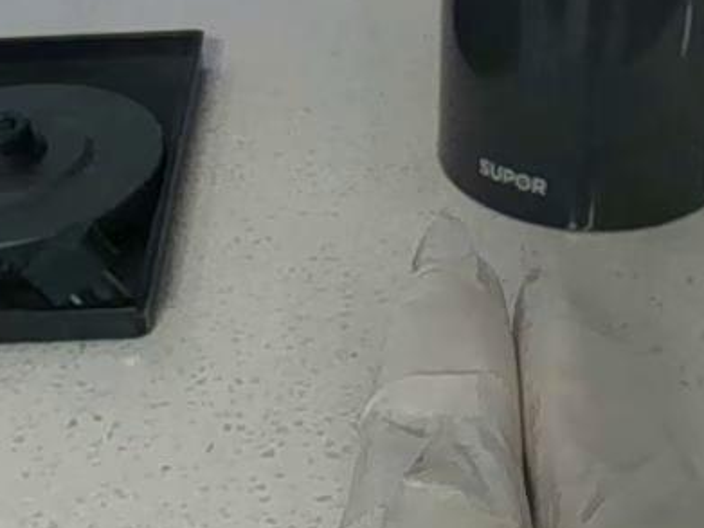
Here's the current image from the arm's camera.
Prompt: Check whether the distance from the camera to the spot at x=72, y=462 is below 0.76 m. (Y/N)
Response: Y.

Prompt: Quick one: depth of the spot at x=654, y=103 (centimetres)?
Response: I'd say 44.8 cm.

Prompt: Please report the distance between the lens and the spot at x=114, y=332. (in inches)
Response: Its depth is about 16.5 in.

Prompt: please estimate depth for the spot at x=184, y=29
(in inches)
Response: Close to 24.4 in.

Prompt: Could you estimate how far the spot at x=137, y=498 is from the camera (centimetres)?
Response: Estimated at 36.4 cm.

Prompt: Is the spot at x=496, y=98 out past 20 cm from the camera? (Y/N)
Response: Y.

